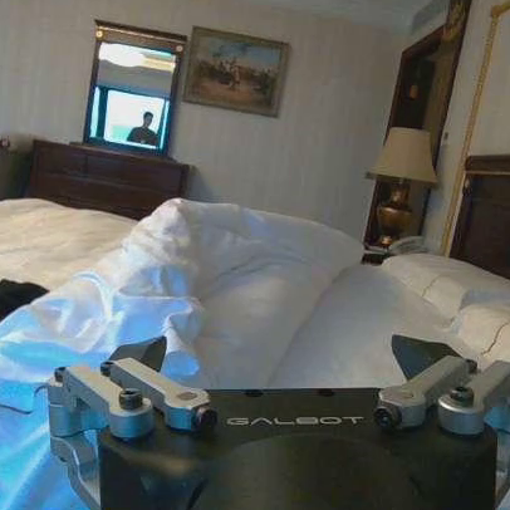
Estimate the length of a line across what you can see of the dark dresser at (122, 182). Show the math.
Real span ≈ 114.3 cm
Opposite edges: (31, 168), (184, 193)
Span in the image = √((184 - 31)² + (193 - 168)²) = 155 px
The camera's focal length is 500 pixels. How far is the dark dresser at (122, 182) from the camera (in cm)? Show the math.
Distance = focal length · real span / span in the image = 500 · 114.3 / 155 = 368.7 cm
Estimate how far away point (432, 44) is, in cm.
349.6
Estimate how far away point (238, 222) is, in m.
1.153
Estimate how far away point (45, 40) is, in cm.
400.7
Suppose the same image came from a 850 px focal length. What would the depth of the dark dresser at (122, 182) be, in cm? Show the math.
Distance = focal length · real span / span in the image = 850 · 114.3 / 155 = 626.8 cm
